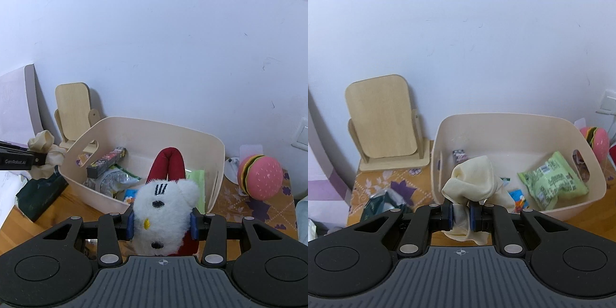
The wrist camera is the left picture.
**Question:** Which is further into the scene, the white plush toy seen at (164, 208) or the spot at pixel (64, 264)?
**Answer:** The white plush toy seen at (164, 208)

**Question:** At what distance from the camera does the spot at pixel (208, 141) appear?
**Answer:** 28.4 centimetres

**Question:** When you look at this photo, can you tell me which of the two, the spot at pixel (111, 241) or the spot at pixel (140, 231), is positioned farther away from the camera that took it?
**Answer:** The spot at pixel (140, 231)

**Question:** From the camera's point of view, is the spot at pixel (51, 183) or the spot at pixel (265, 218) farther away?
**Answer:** The spot at pixel (51, 183)

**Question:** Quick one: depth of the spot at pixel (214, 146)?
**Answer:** 27.9 centimetres

